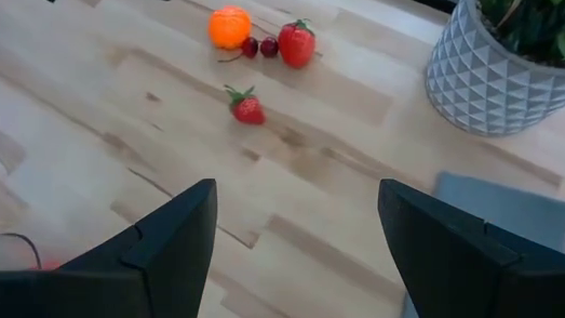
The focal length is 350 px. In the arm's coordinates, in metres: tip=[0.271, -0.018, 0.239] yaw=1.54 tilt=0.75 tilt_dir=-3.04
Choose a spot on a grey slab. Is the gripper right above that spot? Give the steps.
Grey slab: pixel (502, 211)
Where the gripper would land: (316, 249)
Error right in the picture: about 0.174 m
Error up in the picture: about 0.030 m
Picture right, in the arm's axes = (cos(yaw), sin(yaw)) = (cos(1.54), sin(1.54)) = (0.031, 1.000)
Picture up, in the arm's axes = (-sin(yaw), cos(yaw)) = (-1.000, 0.031)
Move = error right * picture right + error up * picture up = 0.174 * (0.031, 1.000) + 0.030 * (-1.000, 0.031) = (-0.025, 0.175) m
Target = tip + move = (0.271, -0.018) + (-0.025, 0.175) = (0.246, 0.157) m
Distance to move = sqrt((-0.025)^2 + 0.175^2) = 0.177 m
Lined up (within 0.02 m)? 0.177 >= 0.02, so no
